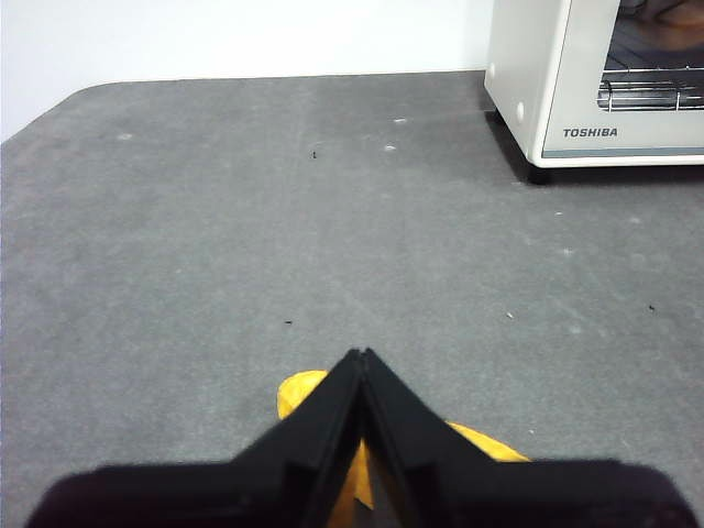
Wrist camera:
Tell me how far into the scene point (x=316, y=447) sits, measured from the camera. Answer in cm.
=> 8.3 cm
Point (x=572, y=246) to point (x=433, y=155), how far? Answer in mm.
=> 175 mm
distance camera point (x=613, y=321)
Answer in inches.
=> 11.3 in
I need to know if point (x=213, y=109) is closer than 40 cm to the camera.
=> Nope
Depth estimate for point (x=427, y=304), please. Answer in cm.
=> 30.4 cm
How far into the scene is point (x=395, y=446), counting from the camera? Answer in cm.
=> 8.2 cm
